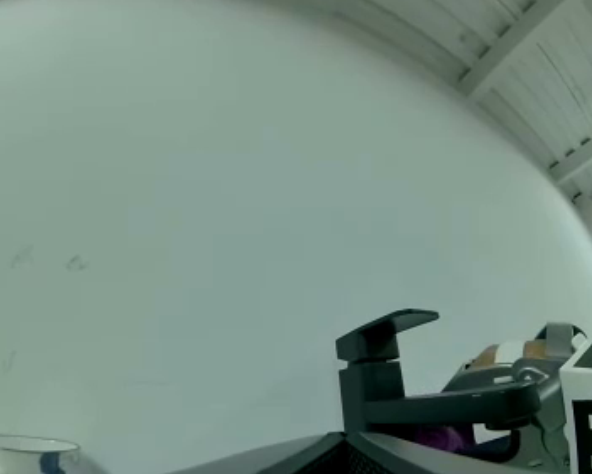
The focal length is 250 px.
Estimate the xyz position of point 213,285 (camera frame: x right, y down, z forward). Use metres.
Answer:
(-0.083, 0.045, 0.250)

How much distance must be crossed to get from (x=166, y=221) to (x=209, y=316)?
0.116 metres

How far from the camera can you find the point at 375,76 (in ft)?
2.806

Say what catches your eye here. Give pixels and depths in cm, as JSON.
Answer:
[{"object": "faucet", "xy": [383, 375], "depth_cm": 16.5}]

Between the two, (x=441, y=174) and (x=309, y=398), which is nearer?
(x=309, y=398)

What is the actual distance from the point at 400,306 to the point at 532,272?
61.7cm

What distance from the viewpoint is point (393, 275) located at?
335mm

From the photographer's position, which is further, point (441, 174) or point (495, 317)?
point (441, 174)

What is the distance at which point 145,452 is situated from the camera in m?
0.146

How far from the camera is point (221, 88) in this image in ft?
1.527

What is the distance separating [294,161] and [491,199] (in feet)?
2.218

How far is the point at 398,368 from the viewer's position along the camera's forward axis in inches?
6.74

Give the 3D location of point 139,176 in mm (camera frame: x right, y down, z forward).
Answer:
(-186, -79, 300)

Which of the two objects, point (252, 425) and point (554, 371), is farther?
point (252, 425)

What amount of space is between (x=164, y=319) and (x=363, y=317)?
21.1 centimetres

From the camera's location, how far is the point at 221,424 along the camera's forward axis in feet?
0.578

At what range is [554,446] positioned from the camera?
0.071 m

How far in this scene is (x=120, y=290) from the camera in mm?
218
